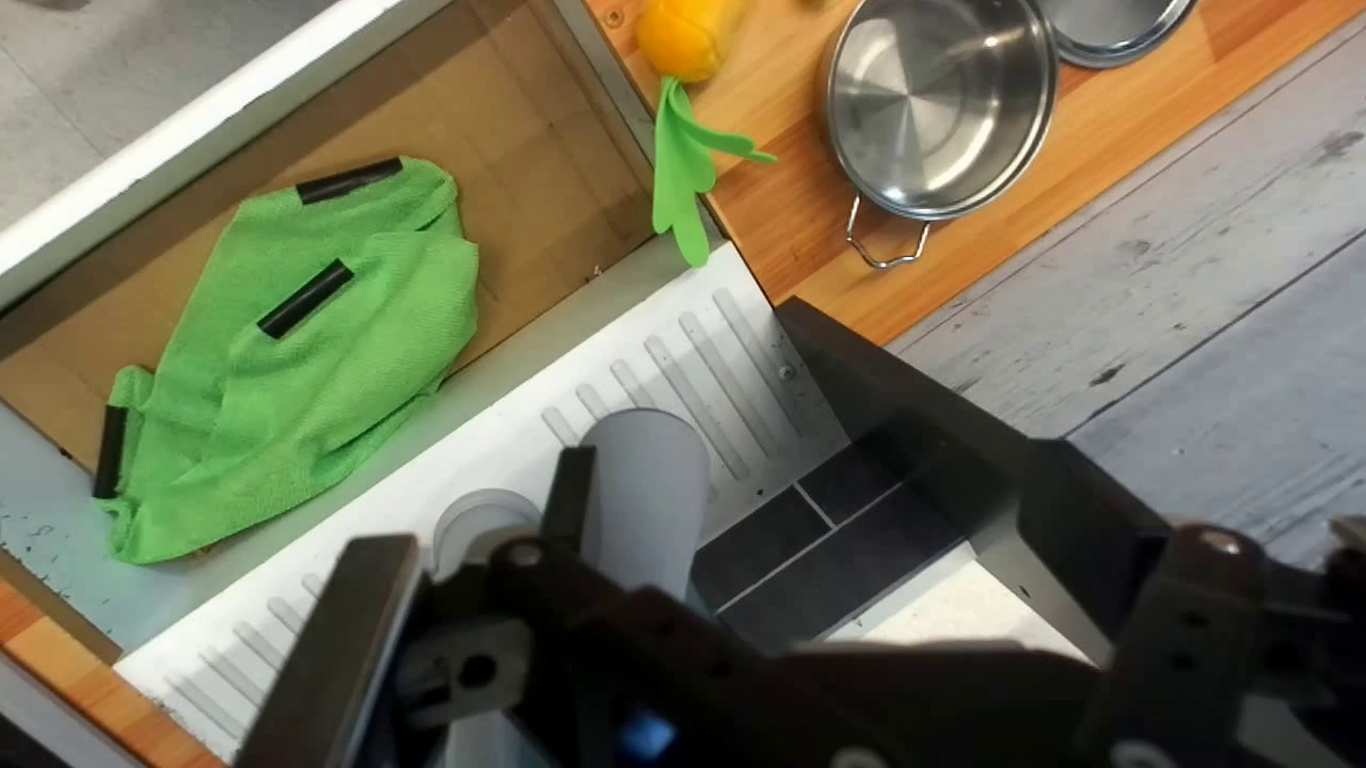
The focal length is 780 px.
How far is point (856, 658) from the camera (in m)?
0.095
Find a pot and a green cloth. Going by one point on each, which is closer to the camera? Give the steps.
Pot: at (941, 65), depth: about 31.9 cm
Green cloth: at (263, 414), depth: about 37.4 cm
Depths: 31.9 < 37.4
Answer: pot
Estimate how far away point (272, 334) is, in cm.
35.9
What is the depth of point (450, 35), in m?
0.367
